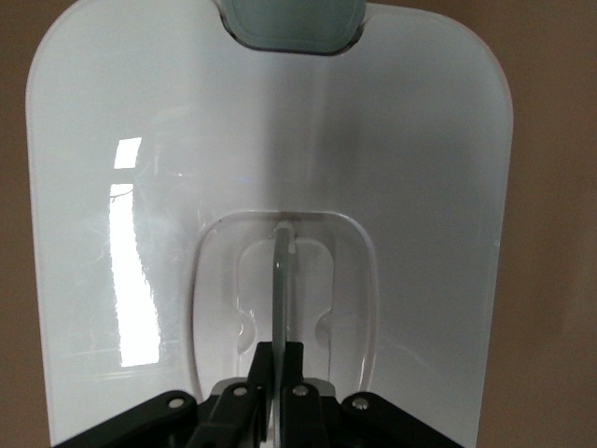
Q1. Which one's nearer, the spot at (456, 240) or the spot at (326, 21)?
A1. spot at (326, 21)

Q2. What's the range from the camera to the white lid near (131, 279) in metres? Digits only.
A2. 0.181

Q3. Estimate the distance between the camera and the spot at (58, 296). Report lengths in metres. Digits only.
A3. 0.176

Q4. Guess how far the spot at (229, 336) is from the lens. Report lengths in metres. Digits only.
A4. 0.190

Q5. I'd like the distance from the camera to the spot at (236, 35). Report lengths in metres. Digits only.
A5. 0.166

